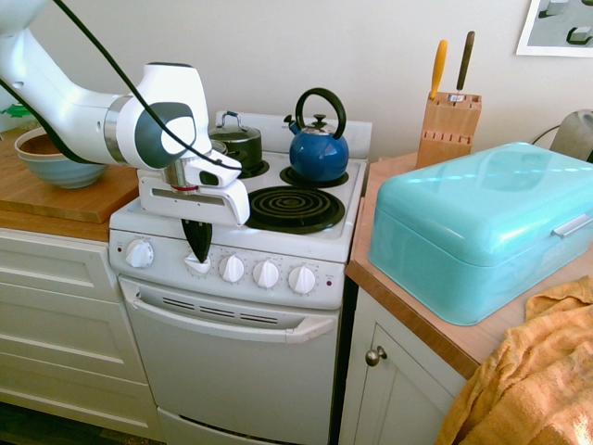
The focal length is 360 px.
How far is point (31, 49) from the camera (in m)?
0.400
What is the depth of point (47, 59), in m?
0.424
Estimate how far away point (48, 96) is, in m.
0.435
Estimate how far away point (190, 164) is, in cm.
55.7
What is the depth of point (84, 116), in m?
0.457
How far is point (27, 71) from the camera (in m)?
0.401
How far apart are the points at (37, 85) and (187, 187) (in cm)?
23.3
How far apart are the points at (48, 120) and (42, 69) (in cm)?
6.3
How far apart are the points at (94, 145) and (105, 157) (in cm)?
1.9
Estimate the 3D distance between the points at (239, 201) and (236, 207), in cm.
1.0
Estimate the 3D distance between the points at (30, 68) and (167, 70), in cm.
15.2
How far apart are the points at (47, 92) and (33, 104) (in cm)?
2.1
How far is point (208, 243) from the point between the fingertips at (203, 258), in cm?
3.5
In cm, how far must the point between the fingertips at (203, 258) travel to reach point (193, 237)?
5.3
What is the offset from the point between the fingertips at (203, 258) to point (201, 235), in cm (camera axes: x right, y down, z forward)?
0.7, -4.4, -4.1
